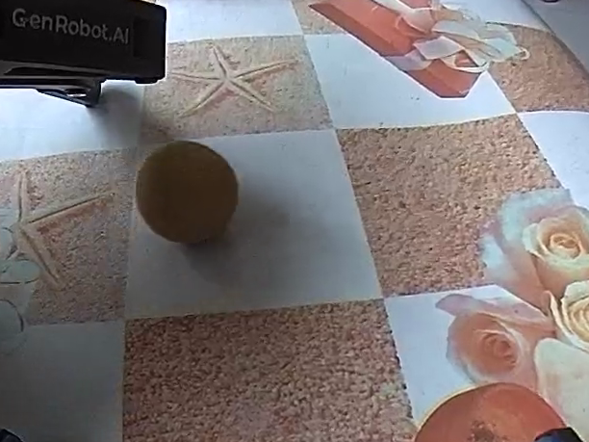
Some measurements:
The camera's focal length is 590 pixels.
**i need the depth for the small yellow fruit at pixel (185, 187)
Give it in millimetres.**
Approximately 144 mm.

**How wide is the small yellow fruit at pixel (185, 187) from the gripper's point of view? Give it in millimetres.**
Somewhere near 26 mm.

